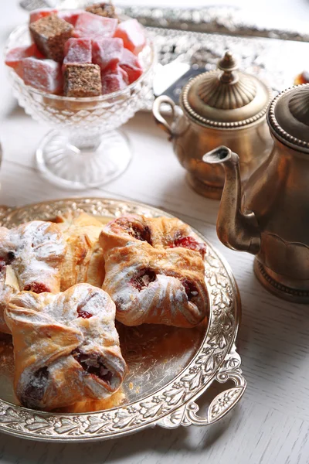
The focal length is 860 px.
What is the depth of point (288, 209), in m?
0.561
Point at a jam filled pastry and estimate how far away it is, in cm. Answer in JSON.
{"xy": [64, 347], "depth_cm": 52.7}
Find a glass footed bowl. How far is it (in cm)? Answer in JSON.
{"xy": [83, 125], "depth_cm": 68.1}
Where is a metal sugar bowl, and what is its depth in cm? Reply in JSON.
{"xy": [219, 124], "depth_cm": 63.7}
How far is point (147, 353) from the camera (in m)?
0.573
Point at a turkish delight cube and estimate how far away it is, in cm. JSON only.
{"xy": [51, 35], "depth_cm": 67.3}
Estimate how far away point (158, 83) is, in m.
0.775
